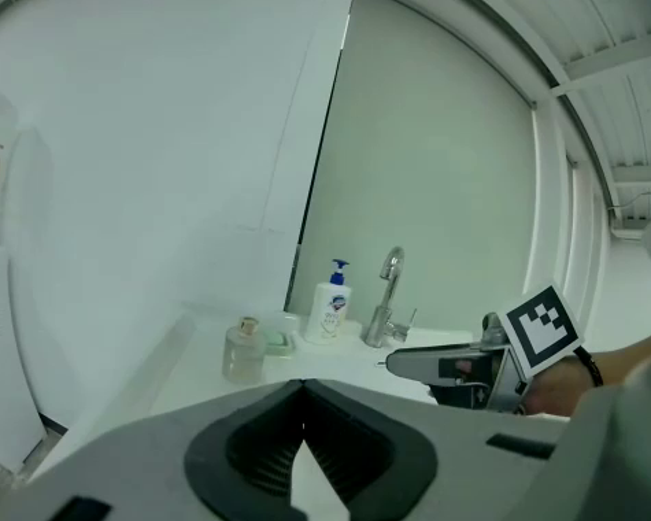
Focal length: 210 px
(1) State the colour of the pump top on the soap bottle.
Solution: The pump top is blue.
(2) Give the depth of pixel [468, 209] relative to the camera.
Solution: about 87.9 cm
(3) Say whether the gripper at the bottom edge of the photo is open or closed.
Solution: It looks closed.
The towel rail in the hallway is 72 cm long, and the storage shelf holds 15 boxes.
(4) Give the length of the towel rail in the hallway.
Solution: 72 cm
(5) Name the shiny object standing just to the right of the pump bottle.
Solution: It is a metal faucet.
